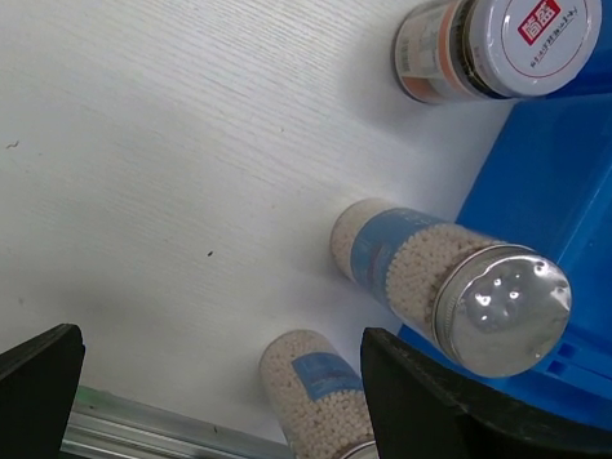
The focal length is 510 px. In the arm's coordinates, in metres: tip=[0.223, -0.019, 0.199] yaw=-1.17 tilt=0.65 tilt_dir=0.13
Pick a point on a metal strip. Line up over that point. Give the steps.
Metal strip: at (122, 433)
Spot straight below the gripper: (172, 231)
Gap right in the image ~ -0.041 m
Gap up in the image ~ -0.150 m
Image right, in the arm's axes = (cos(yaw), sin(yaw)) = (cos(-1.17), sin(-1.17)) = (0.390, -0.921)
Image up, in the arm's axes = (-sin(yaw), cos(yaw)) = (0.921, 0.390)
Move = gap right * image right + gap up * image up = -0.041 * (0.390, -0.921) + (-0.150) * (0.921, 0.390) = (-0.154, -0.021) m
Target = tip + move = (0.223, -0.019) + (-0.154, -0.021) = (0.069, -0.040) m
Distance to move = sqrt((-0.154)**2 + (-0.021)**2) = 0.155 m
Lined up before moving (within 0.02 m)? 0.155 >= 0.02, so no
